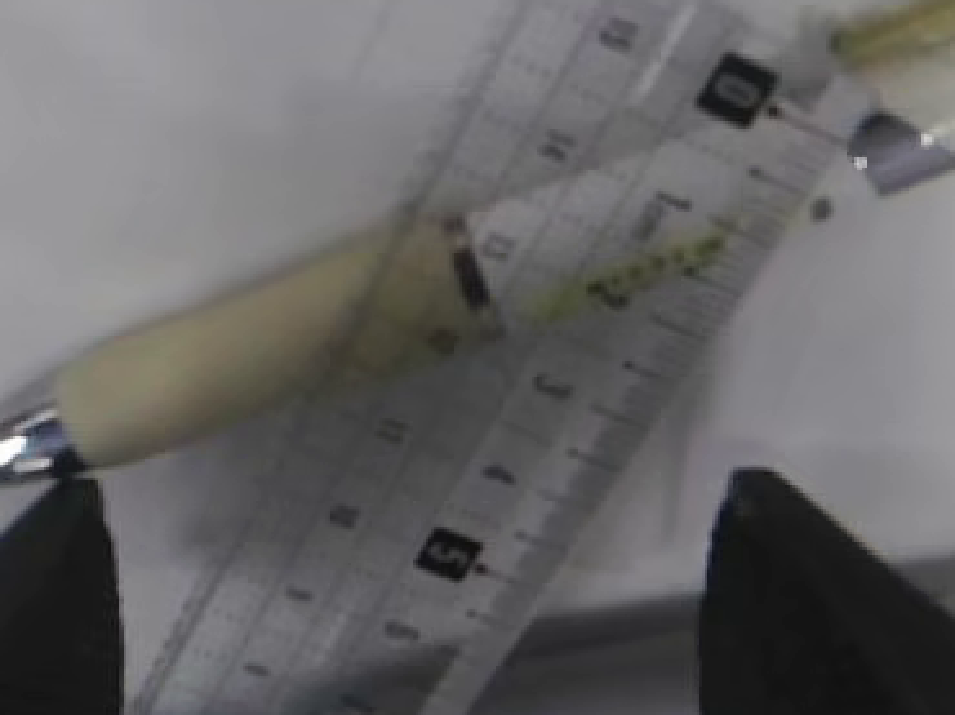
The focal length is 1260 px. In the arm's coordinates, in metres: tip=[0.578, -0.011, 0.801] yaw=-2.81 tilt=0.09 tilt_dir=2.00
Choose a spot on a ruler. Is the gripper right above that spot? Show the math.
Ruler: at (543, 453)
Where the gripper would land: (406, 513)
Offset right in the picture ≈ 0.012 m
Offset up in the picture ≈ 0.011 m
Picture right, in the arm's axes = (cos(yaw), sin(yaw)) = (cos(-2.81), sin(-2.81)) = (-0.946, -0.326)
Picture up, in the arm's axes = (-sin(yaw), cos(yaw)) = (0.326, -0.946)
Move = offset right · picture right + offset up · picture up = 0.012 · (-0.946, -0.326) + 0.011 · (0.326, -0.946) = (-0.008, -0.014) m
Goal = tip + move = (0.578, -0.011) + (-0.008, -0.014) = (0.570, -0.025) m
Length of the move = √((-0.008)² + (-0.014)²) = 0.016 m
Lined up (within 0.02 m)? 0.016 < 0.02, so yes
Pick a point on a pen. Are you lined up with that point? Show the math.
Pen: at (287, 352)
Where the gripper would land: (406, 513)
Offset right in the picture ≈ -0.010 m
Offset up in the picture ≈ 0.019 m
Picture right, in the arm's axes = (cos(yaw), sin(yaw)) = (cos(-2.81), sin(-2.81)) = (-0.946, -0.326)
Picture up, in the arm's axes = (-sin(yaw), cos(yaw)) = (0.326, -0.946)
Move = offset right · picture right + offset up · picture up = -0.010 · (-0.946, -0.326) + 0.019 · (0.326, -0.946) = (0.016, -0.015) m
Goal = tip + move = (0.578, -0.011) + (0.016, -0.015) = (0.594, -0.026) m
Length of the move = √(0.016² + (-0.015)²) = 0.022 m
Lined up (within 0.02 m)? 0.022 ≥ 0.02, so no
